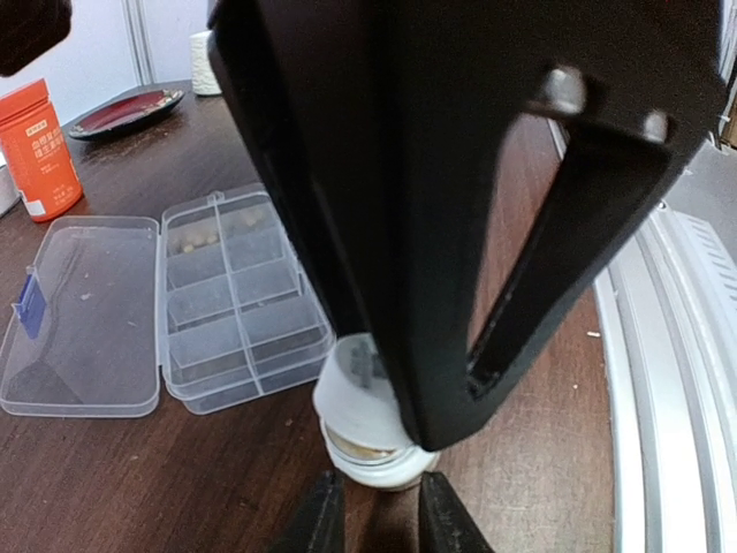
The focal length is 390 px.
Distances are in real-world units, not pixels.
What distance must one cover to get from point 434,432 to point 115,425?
130 millimetres

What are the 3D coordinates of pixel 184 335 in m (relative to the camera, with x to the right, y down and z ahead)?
(-0.073, 0.018, 0.133)

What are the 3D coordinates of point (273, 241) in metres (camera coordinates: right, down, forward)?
(-0.051, -0.022, 0.182)

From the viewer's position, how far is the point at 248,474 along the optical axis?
114 millimetres

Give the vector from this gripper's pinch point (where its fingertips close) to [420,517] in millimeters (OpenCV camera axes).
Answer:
(12, 15, 8)

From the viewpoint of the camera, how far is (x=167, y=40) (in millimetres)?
572

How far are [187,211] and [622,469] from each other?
241 millimetres

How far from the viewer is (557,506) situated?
0.104 meters

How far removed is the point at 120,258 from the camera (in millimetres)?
195

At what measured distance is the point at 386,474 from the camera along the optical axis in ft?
0.250

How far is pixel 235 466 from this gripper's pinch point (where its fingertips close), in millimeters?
55

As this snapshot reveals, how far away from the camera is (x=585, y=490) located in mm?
107

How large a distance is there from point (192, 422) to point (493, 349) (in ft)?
0.377

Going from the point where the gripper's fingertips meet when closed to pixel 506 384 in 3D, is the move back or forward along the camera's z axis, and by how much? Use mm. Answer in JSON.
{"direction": "back", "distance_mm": 28}

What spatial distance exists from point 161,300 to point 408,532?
0.438 feet

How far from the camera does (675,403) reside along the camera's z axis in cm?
12.7

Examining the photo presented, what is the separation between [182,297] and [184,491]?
81 mm

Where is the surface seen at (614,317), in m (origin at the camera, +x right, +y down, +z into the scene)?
(0.115, 0.014, 0.165)

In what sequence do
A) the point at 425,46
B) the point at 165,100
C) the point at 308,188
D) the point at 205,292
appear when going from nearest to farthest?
the point at 425,46
the point at 308,188
the point at 205,292
the point at 165,100

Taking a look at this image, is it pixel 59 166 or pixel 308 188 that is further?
pixel 59 166

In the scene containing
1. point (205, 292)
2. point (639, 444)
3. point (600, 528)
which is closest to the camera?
point (600, 528)

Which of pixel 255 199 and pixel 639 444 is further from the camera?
pixel 255 199

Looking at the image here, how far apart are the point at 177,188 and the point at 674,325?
0.327 m

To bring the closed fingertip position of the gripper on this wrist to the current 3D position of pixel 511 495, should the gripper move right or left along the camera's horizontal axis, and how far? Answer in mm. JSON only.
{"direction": "right", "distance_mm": 42}

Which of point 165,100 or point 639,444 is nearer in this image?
point 639,444

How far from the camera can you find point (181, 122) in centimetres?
37.0

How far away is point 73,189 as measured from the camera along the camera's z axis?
0.240 metres
